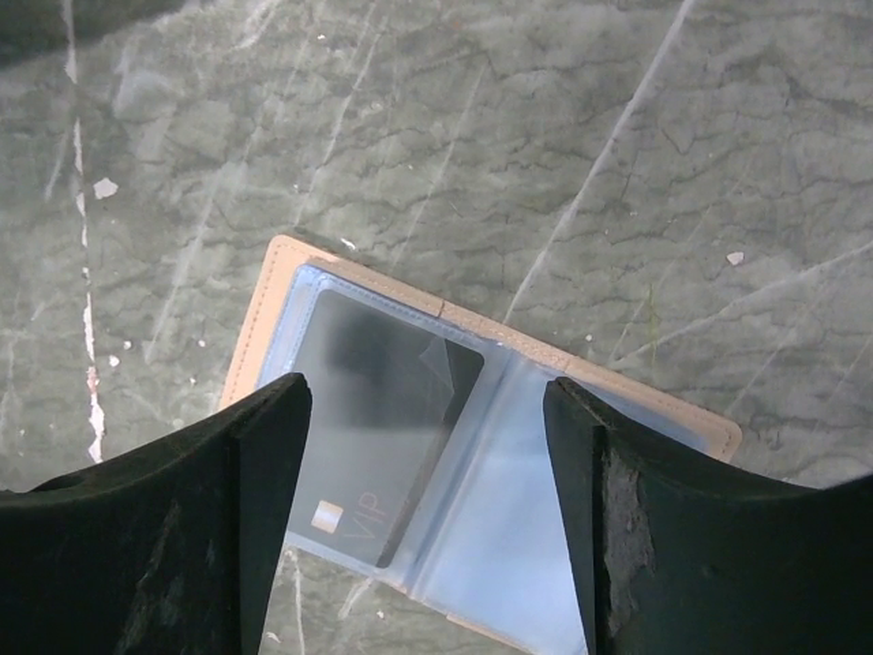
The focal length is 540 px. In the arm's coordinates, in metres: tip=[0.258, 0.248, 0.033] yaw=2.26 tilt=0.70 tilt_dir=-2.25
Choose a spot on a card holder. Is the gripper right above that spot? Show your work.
Card holder: at (428, 497)
Spot straight below the gripper: (449, 362)
Error right in the image ≈ -0.006 m
Error up in the image ≈ -0.048 m
Image right, in the arm's axes = (cos(yaw), sin(yaw)) = (cos(2.26), sin(2.26)) = (-0.636, 0.772)
Image up, in the arm's axes = (-sin(yaw), cos(yaw)) = (-0.772, -0.636)
Move = error right × image right + error up × image up = -0.006 × (-0.636, 0.772) + (-0.048) × (-0.772, -0.636) = (0.041, 0.026) m
Goal = tip + move = (0.258, 0.248) + (0.041, 0.026) = (0.299, 0.274) m
Length of the move = √(0.041² + 0.026²) = 0.049 m
Lined up (within 0.02 m)? 0.049 ≥ 0.02, so no
